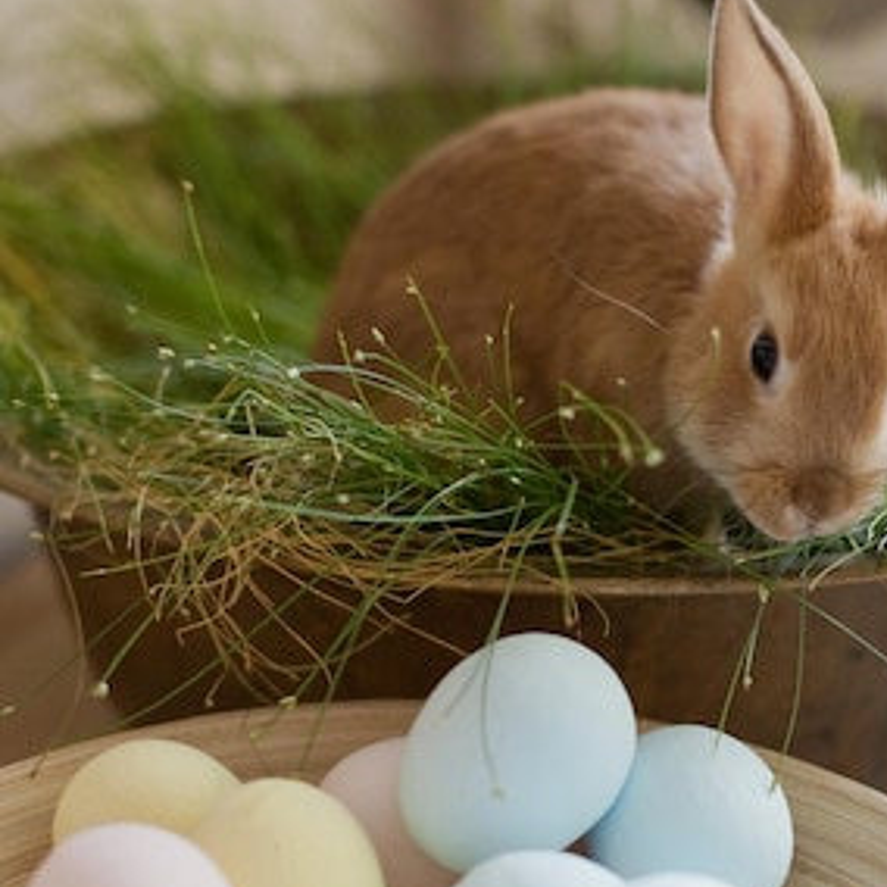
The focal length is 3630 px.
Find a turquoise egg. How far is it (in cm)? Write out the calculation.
Location: (516, 751)
Edges: (413, 838), (610, 669)
Span in the image = √((610 − 413)² + (838 − 669)²) = 260 px
Real span ≈ 5.4 cm
Depth = focal length × real span ÷ span in the image = 3630 × 5.4 ÷ 260 = 75.4 cm
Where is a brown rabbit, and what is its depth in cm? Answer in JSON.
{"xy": [698, 273], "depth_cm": 90.6}
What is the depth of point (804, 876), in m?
0.783
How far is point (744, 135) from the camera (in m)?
0.855
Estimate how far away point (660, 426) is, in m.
0.886
